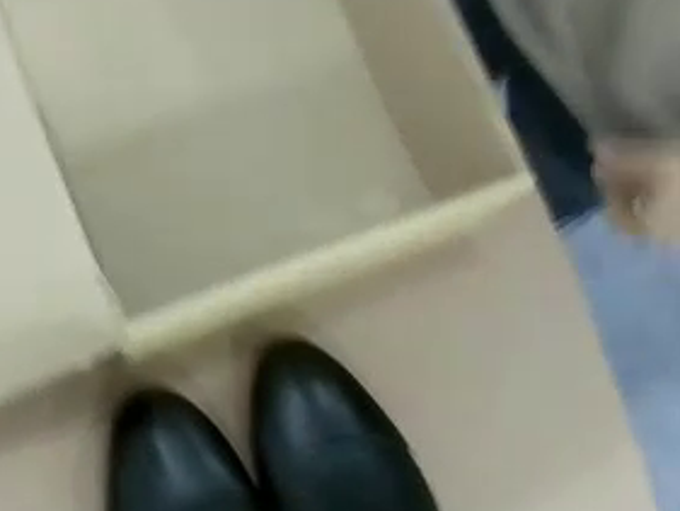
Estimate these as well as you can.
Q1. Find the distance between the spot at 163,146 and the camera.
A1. ~51.3 cm

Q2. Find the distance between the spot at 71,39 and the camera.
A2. ~51.5 cm

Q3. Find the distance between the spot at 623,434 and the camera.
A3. ~54.2 cm

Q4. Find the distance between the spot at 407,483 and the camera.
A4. ~45.7 cm

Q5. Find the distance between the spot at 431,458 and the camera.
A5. ~50.9 cm

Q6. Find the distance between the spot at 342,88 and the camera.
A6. ~54.6 cm

